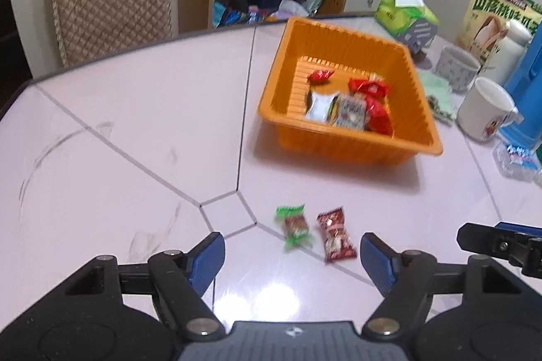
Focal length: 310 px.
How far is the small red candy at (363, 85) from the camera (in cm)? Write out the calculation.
True size ≈ 6.6 cm
Opposite edges: (348, 82), (388, 92)
Size in the image = sqrt((388 - 348)^2 + (92 - 82)^2) = 41 px
Distance from the camera = focal length * true size / size in the image = 310 * 6.6 / 41 = 49.9 cm
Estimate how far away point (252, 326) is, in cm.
6.1
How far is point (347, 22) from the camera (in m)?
0.679
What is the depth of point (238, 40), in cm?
53.2
